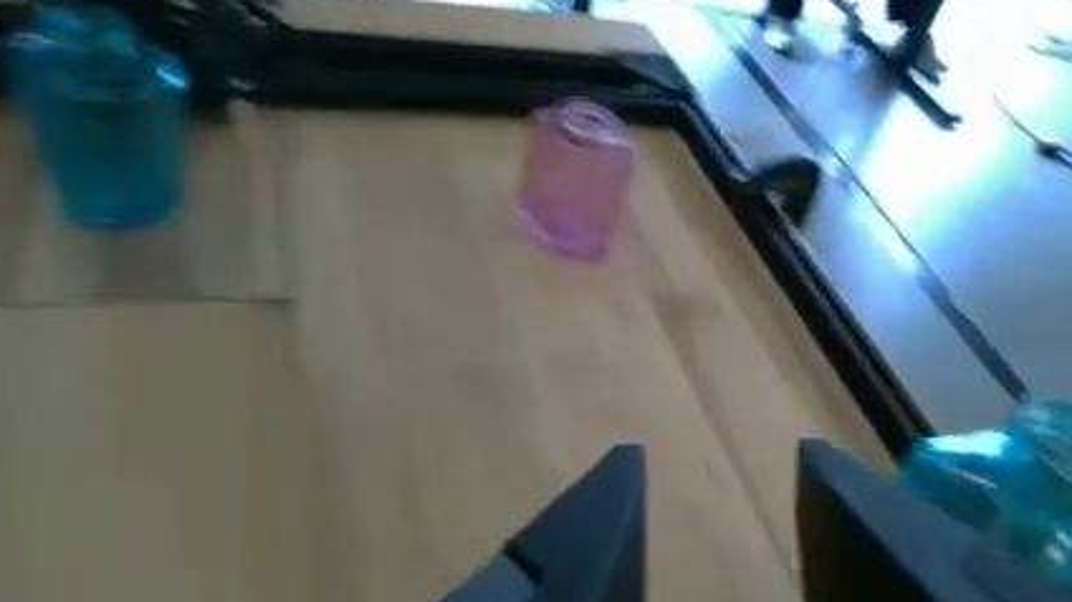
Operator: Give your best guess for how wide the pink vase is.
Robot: 65 mm.
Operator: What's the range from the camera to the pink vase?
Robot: 465 mm.
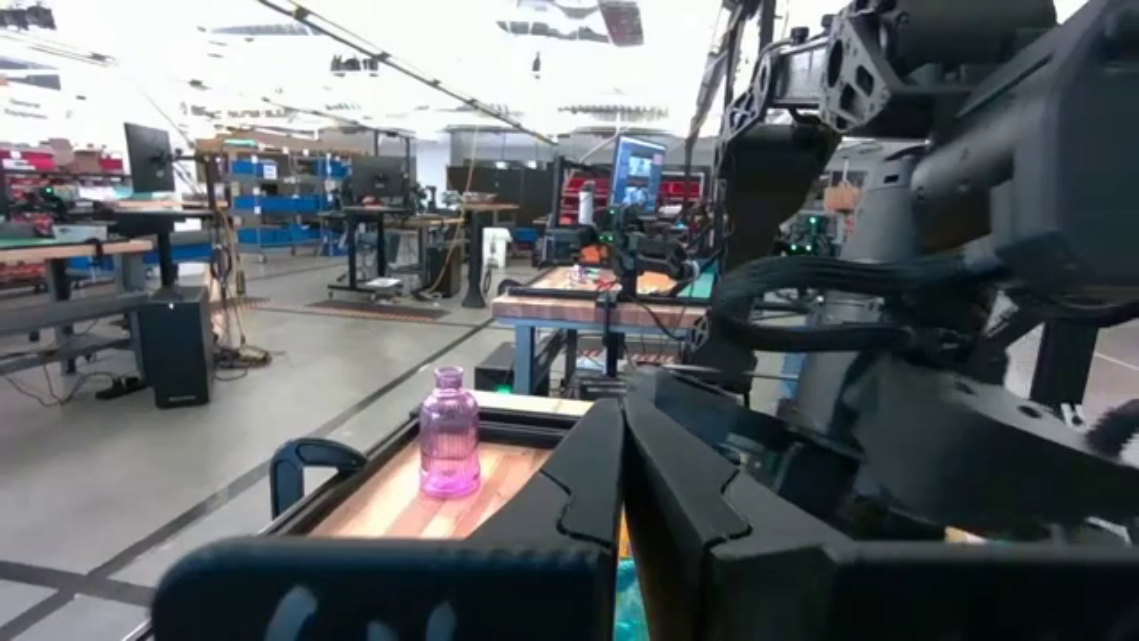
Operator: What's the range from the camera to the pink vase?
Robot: 592 mm.
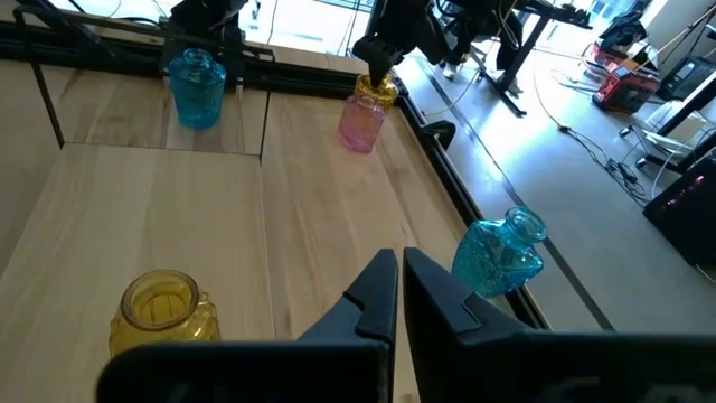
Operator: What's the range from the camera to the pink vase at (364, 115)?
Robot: 565 mm.
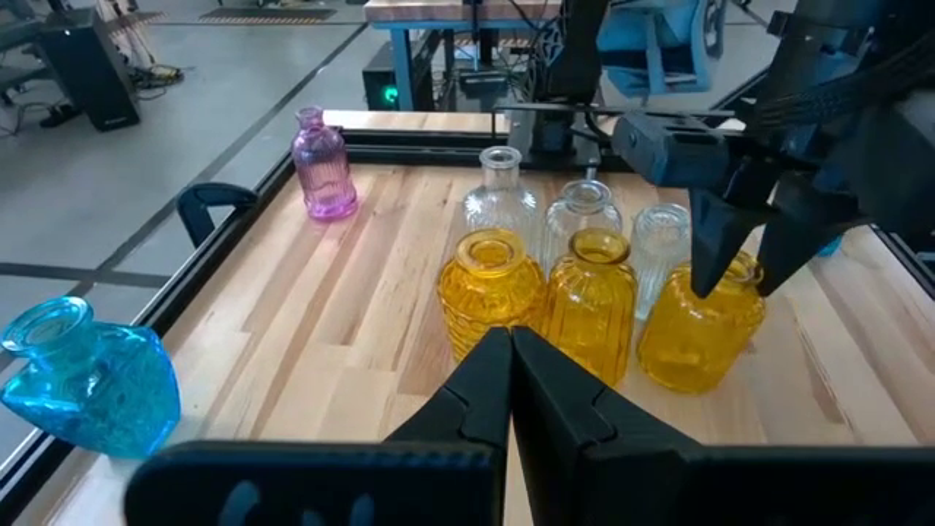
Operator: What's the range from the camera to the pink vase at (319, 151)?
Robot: 542 mm.
